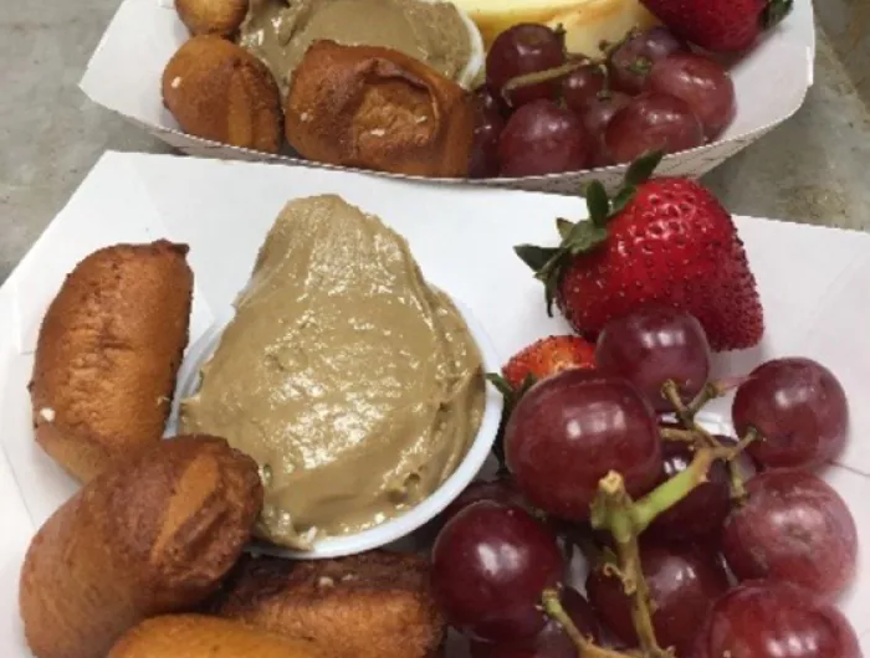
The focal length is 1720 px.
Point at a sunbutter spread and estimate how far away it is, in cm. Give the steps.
Position in the image: (339, 376)
Opposite edges: (332, 195), (347, 533)
Span in pixels = sqrt((347 - 332)^2 + (533 - 195)^2) = 338 px
True span ≈ 5.9 cm
Depth = focal length * true span / span in pixels = 1720 * 5.9 / 338 = 30.0 cm
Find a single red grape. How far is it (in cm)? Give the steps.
Position in the image: (581, 441)
Opposite edges: (506, 461), (655, 420)
Span in pixels = sqrt((655 - 506)^2 + (461 - 420)^2) = 155 px
True span ≈ 2.4 cm
Depth = focal length * true span / span in pixels = 1720 * 2.4 / 155 = 26.6 cm
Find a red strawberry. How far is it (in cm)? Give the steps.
Position in the image: (653, 258)
Opposite edges: (516, 248), (755, 281)
Span in pixels = sqrt((755 - 516)^2 + (281 - 248)^2) = 241 px
True span ≈ 4.3 cm
Depth = focal length * true span / span in pixels = 1720 * 4.3 / 241 = 30.7 cm
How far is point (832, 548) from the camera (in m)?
0.281
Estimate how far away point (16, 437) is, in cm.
31.6
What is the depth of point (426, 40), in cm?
37.7
